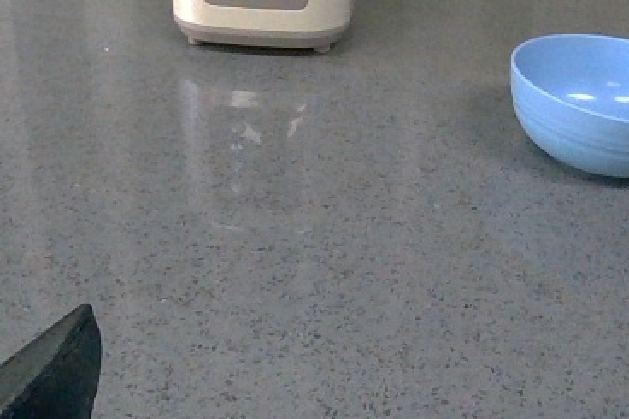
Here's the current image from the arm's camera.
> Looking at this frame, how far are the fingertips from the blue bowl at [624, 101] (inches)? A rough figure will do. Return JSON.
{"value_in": 17}
